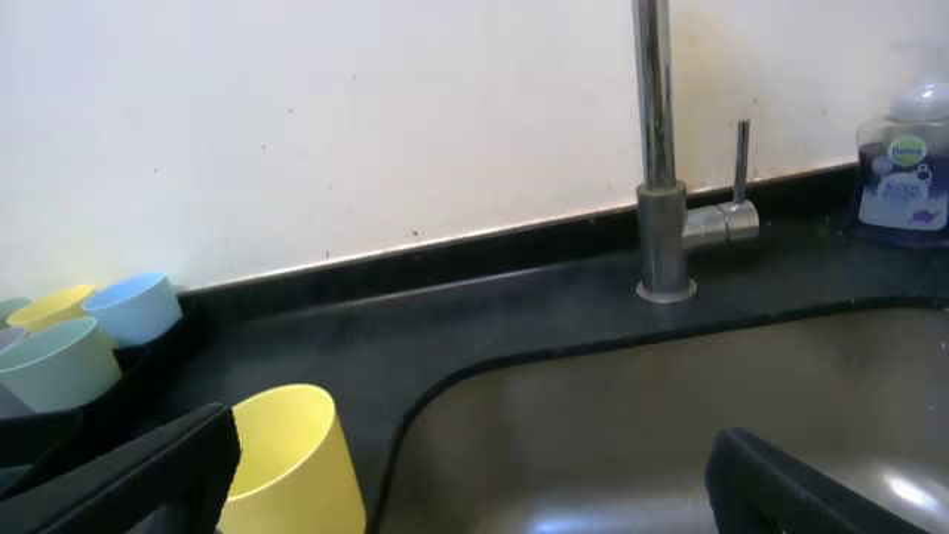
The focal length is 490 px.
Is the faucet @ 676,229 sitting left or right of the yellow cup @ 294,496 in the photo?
Right
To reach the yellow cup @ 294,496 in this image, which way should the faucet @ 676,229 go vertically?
Down
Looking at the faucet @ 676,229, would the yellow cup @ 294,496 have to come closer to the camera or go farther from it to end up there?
Farther
